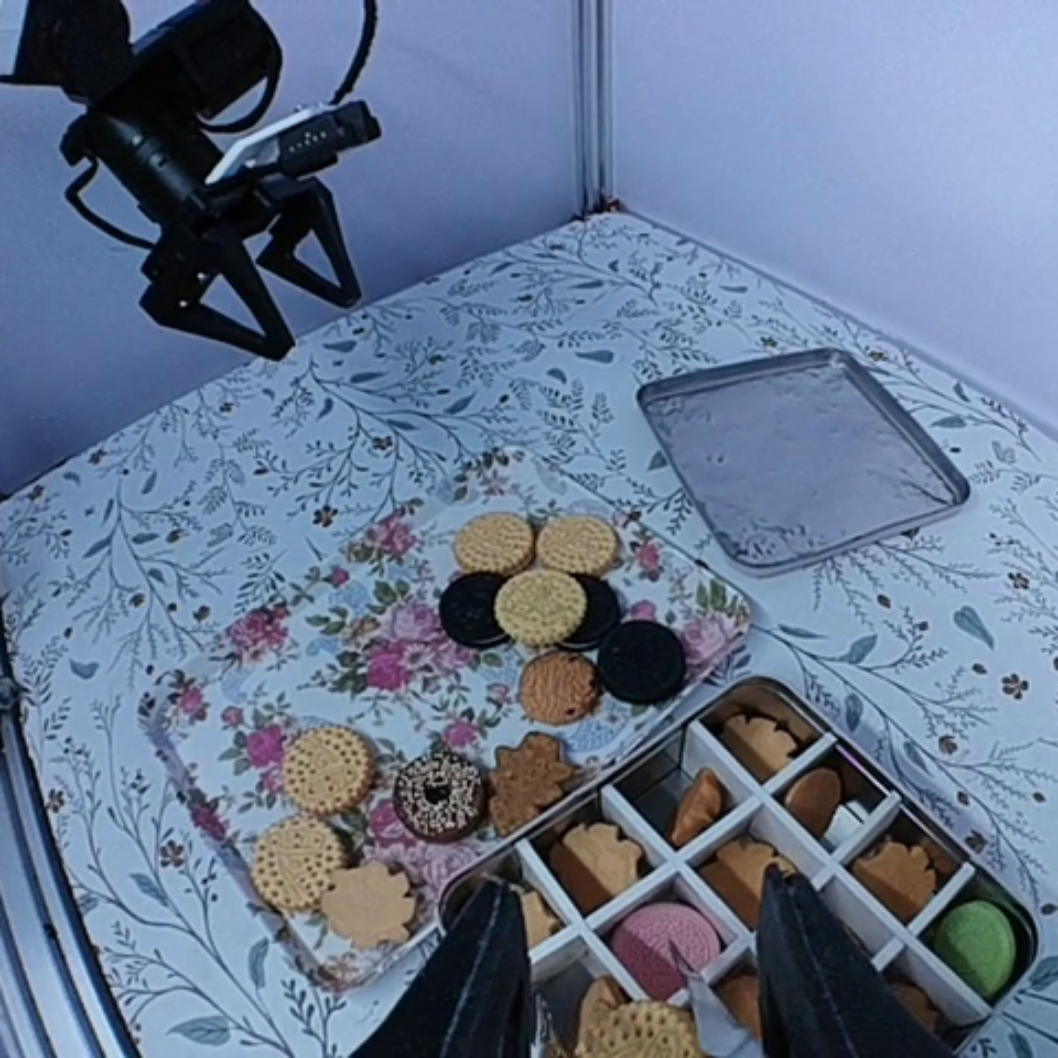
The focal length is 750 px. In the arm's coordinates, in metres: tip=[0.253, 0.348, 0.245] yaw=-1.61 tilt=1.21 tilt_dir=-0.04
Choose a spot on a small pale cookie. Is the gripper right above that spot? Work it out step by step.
Small pale cookie: pixel (369, 904)
Spot straight below the gripper: (643, 1031)
Gap right in the image ≈ -0.118 m
Gap up in the image ≈ 0.055 m
Image right, in the arm's axes = (cos(yaw), sin(yaw)) = (cos(-1.61), sin(-1.61)) = (-0.039, -0.999)
Image up, in the arm's axes = (-sin(yaw), cos(yaw)) = (0.999, -0.039)
Move = gap right · image right + gap up · image up = -0.118 · (-0.039, -0.999) + 0.055 · (0.999, -0.039) = (0.060, 0.116) m
Target = tip + move = (0.253, 0.348) + (0.060, 0.116) = (0.313, 0.464) m
Length of the move = √(0.060² + 0.116²) = 0.131 m
Lined up (within 0.02 m)? 0.131 ≥ 0.02, so no
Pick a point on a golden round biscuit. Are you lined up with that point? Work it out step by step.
Golden round biscuit: pixel (329, 765)
Spot straight below the gripper: (643, 1031)
Gap right in the image ≈ -0.151 m
Gap up in the image ≈ 0.123 m
Image right, in the arm's axes = (cos(yaw), sin(yaw)) = (cos(-1.61), sin(-1.61)) = (-0.039, -0.999)
Image up, in the arm's axes = (-sin(yaw), cos(yaw)) = (0.999, -0.039)
Move = gap right · image right + gap up · image up = -0.151 · (-0.039, -0.999) + 0.123 · (0.999, -0.039) = (0.129, 0.146) m
Target = tip + move = (0.253, 0.348) + (0.129, 0.146) = (0.382, 0.494) m
Length of the move = √(0.129² + 0.146²) = 0.195 m
Lined up (within 0.02 m)? 0.195 ≥ 0.02, so no
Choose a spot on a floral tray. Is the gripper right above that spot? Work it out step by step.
Floral tray: pixel (353, 651)
Spot straight below the gripper: (643, 1031)
Gap right in the image ≈ -0.157 m
Gap up in the image ≈ 0.199 m
Image right, in the arm's axes = (cos(yaw), sin(yaw)) = (cos(-1.61), sin(-1.61)) = (-0.039, -0.999)
Image up, in the arm's axes = (-sin(yaw), cos(yaw)) = (0.999, -0.039)
Move = gap right · image right + gap up · image up = -0.157 · (-0.039, -0.999) + 0.199 · (0.999, -0.039) = (0.205, 0.149) m
Target = tip + move = (0.253, 0.348) + (0.205, 0.149) = (0.458, 0.497) m
Length of the move = √(0.205² + 0.149²) = 0.253 m
Lined up (within 0.02 m)? 0.253 ≥ 0.02, so no
